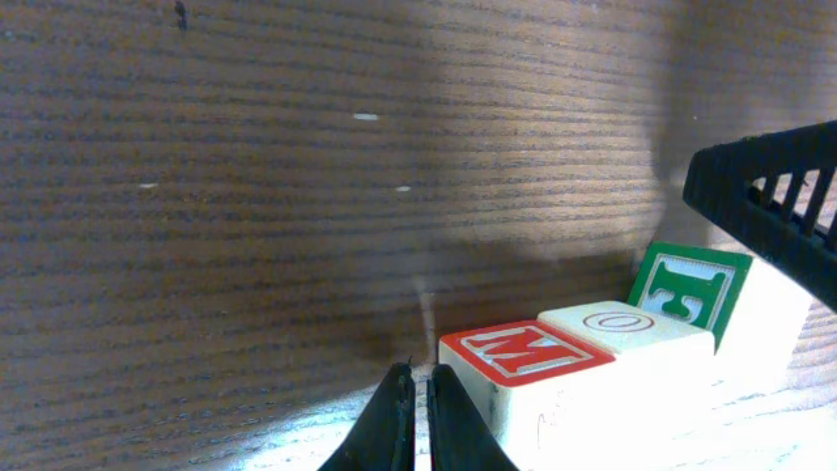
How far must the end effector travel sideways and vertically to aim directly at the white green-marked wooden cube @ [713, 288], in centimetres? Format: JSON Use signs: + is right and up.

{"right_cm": 7.6, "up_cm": 1.2}

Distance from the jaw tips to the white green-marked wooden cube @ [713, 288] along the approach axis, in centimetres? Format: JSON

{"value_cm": 2.1}

